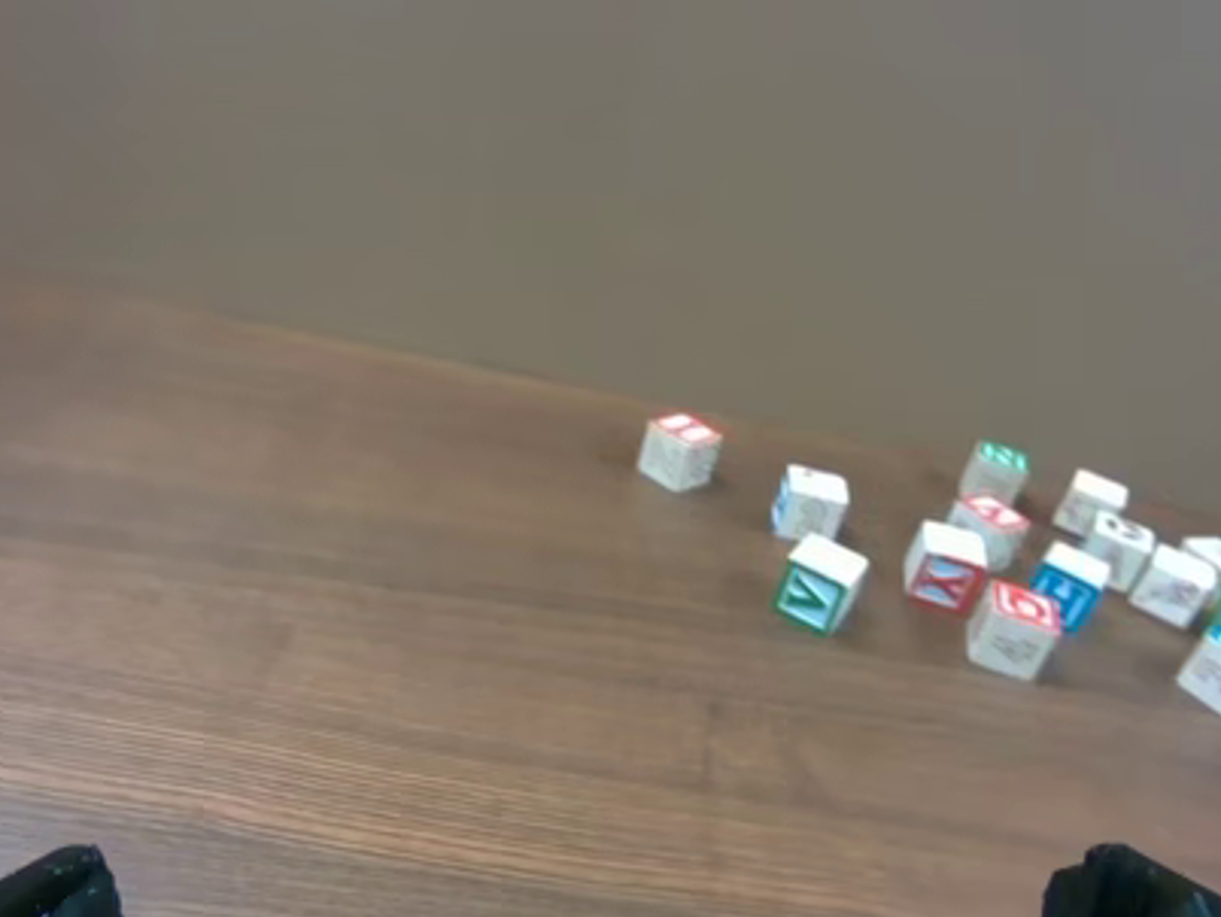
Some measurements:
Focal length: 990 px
The letter cube near (946, 557) — how wide is it in reality in cm? Answer in JSON.
=> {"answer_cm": 3.8}
Please report the distance between the lens and the letter cube near (946, 557). I need it in cm. Answer in JSON.
=> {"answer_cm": 48.0}
